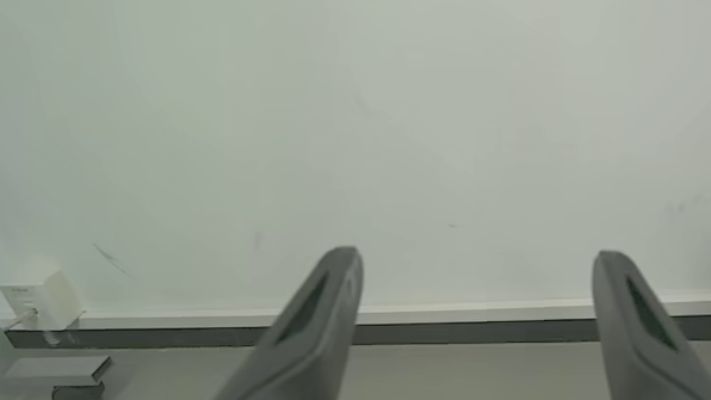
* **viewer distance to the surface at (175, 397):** 0.910 m
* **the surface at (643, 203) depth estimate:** 0.635 m
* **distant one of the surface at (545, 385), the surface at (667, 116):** the surface at (545, 385)
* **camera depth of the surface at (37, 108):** 0.880 m
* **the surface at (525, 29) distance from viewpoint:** 0.599 m
